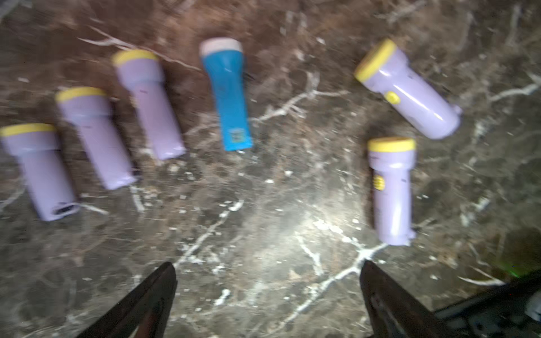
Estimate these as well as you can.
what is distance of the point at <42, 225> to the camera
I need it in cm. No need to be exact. roughly 29 cm
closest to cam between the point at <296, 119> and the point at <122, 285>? the point at <296, 119>
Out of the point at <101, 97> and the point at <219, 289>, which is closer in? the point at <101, 97>
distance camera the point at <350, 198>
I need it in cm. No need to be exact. roughly 26 cm
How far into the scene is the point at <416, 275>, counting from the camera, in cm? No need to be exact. roughly 26 cm
